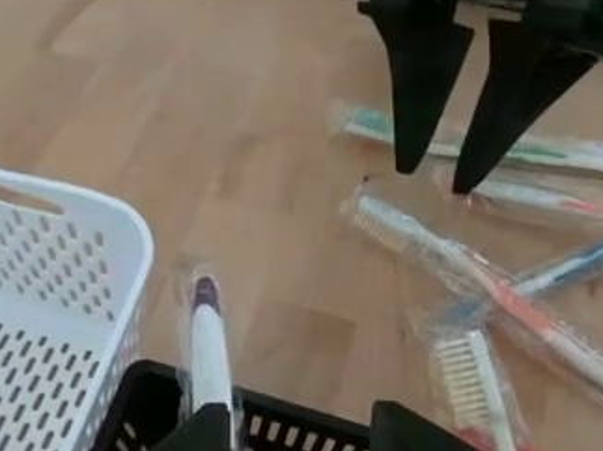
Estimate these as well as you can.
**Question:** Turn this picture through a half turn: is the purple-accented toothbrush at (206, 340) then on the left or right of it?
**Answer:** Right

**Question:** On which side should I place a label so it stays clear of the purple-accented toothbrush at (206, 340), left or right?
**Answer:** Right

